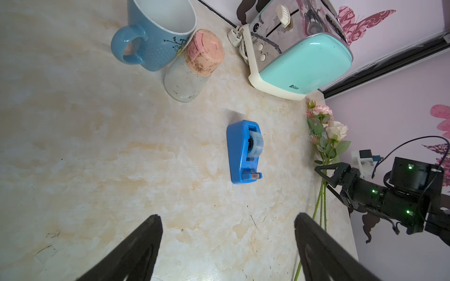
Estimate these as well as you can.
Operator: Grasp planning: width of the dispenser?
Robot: approx. 0.069 m
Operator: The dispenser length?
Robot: approx. 0.114 m
